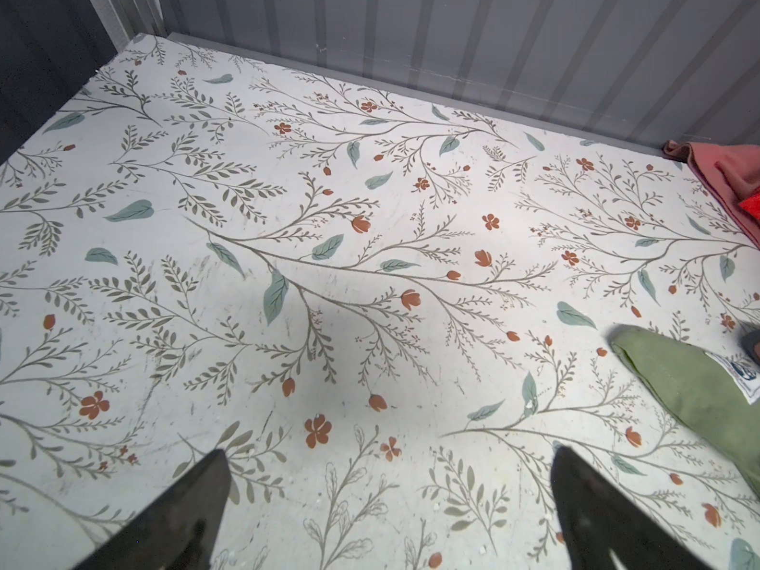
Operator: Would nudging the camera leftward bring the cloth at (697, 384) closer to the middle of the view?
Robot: no
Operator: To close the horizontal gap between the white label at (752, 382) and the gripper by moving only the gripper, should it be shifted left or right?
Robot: right
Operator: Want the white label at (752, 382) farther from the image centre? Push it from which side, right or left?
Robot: left
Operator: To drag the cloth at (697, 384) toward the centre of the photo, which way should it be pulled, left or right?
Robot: left
